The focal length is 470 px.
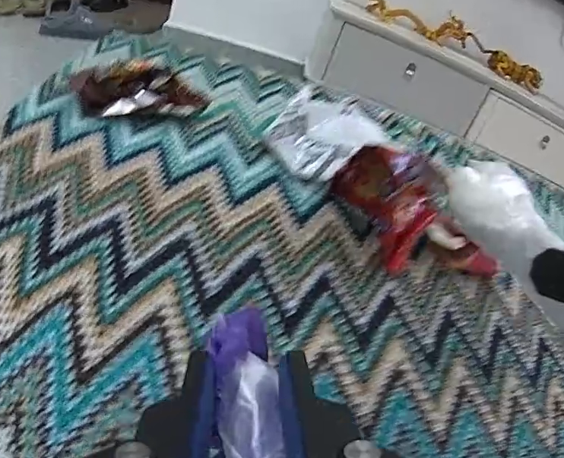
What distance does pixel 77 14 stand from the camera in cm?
163.1

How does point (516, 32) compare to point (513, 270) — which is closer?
point (513, 270)

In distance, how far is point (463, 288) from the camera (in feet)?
0.974

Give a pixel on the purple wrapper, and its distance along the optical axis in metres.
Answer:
(247, 414), 0.113 metres

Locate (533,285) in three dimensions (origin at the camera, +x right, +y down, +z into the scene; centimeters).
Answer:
(9.7, 2.1, 16.0)

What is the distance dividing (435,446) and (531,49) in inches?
78.04

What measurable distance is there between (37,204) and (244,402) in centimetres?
17.5

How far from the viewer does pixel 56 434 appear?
14.3 cm

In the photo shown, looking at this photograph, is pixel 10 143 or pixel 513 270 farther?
pixel 10 143

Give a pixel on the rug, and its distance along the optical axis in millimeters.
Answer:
(26, 224), 213 millimeters

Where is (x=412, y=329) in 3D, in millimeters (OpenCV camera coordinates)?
(73, 55, 250)

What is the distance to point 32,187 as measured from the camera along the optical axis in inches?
9.21

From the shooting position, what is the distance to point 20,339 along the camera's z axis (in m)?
0.166

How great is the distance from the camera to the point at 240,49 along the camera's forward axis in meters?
1.818

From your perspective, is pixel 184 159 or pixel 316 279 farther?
pixel 184 159

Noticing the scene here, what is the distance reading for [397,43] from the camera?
1.462 metres

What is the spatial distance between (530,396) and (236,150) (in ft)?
0.851

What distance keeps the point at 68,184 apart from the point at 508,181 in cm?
22.6

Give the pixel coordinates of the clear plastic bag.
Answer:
(498, 209)

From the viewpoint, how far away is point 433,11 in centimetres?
164.1
